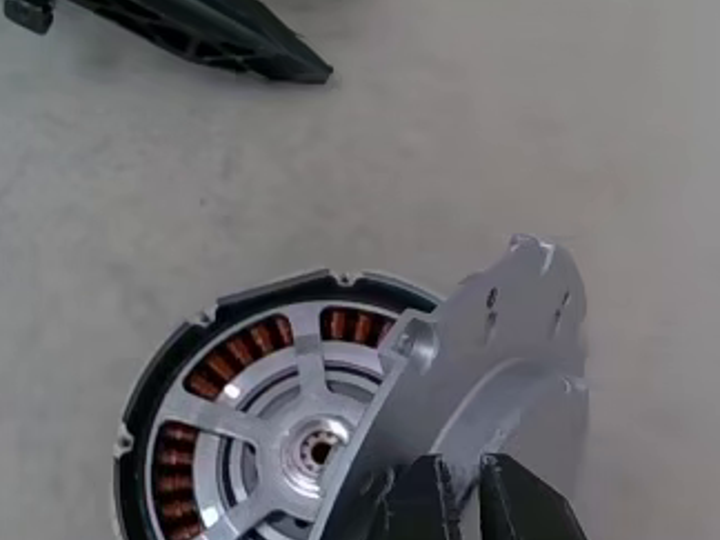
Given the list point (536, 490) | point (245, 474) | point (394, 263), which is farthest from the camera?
point (394, 263)

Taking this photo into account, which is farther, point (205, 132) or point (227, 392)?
point (205, 132)

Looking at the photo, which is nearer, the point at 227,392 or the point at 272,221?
the point at 227,392

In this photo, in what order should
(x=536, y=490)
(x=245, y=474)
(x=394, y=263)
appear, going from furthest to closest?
(x=394, y=263) > (x=245, y=474) > (x=536, y=490)

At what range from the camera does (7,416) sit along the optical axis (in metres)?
0.215

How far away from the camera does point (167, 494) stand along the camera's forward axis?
168 mm

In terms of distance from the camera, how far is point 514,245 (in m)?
0.114

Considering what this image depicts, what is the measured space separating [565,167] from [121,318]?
12.6cm

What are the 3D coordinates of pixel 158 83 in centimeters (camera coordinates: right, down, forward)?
(-5.9, -5.4, 26.4)

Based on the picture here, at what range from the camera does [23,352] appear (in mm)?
225

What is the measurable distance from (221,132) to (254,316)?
89mm

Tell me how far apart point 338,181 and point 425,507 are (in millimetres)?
170

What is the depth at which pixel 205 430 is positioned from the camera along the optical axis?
170mm

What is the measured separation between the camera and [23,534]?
0.200 m

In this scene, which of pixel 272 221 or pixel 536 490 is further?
pixel 272 221

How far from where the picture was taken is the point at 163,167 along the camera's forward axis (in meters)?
0.250

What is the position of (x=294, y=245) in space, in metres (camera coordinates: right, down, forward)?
(-0.017, -0.006, 0.236)

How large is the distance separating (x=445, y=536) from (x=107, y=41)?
231 millimetres

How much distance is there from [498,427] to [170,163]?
164mm

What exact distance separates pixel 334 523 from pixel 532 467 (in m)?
0.044

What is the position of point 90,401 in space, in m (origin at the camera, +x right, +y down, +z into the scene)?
(-0.067, 0.033, 0.216)

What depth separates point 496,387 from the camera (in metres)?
0.112

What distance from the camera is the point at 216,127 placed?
0.256 m
